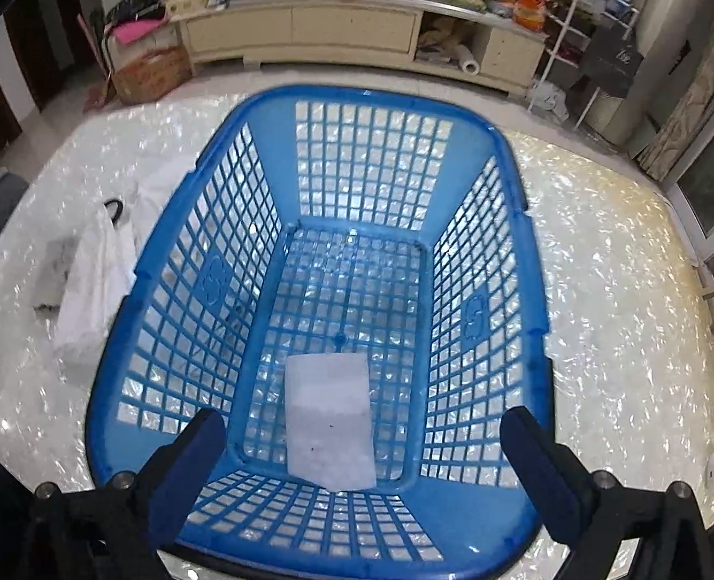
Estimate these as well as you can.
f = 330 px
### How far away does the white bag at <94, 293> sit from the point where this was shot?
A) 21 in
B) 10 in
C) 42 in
B

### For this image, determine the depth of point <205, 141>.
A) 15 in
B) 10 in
A

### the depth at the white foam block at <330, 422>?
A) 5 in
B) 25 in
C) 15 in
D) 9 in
D

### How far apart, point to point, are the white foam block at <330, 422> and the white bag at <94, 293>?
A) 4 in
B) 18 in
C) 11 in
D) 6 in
C

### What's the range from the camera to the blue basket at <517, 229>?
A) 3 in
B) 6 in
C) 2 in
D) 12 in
B

